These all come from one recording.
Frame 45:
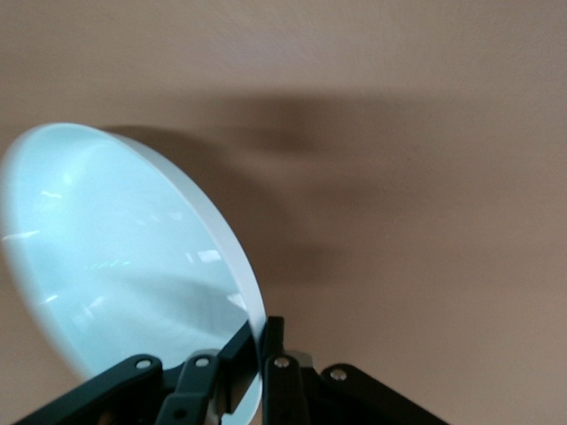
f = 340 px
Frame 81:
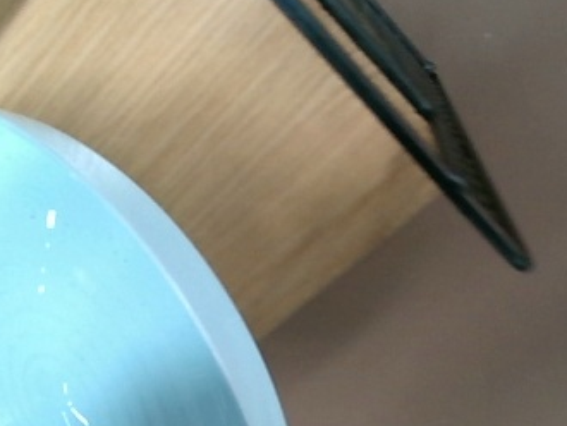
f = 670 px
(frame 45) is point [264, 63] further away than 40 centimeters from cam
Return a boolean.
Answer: false
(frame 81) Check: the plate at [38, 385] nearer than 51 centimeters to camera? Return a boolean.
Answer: true
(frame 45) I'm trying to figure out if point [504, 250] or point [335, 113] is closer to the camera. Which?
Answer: point [335, 113]
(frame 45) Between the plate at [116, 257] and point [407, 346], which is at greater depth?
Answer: point [407, 346]
